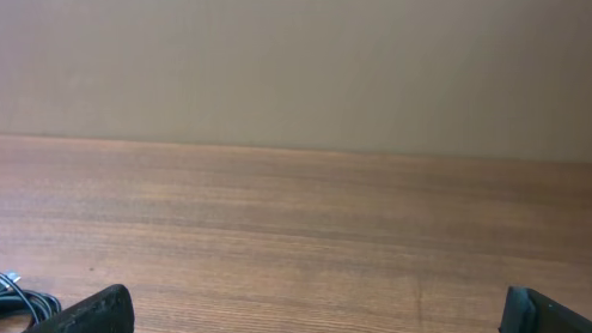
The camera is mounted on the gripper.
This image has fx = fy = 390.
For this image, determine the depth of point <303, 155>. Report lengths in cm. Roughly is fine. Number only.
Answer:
62
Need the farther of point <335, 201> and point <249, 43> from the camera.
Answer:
point <249, 43>
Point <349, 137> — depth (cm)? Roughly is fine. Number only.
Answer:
63
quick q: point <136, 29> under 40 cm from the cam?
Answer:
no
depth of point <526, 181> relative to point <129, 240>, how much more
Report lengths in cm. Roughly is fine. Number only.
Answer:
10
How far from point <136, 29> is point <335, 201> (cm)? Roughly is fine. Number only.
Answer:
40
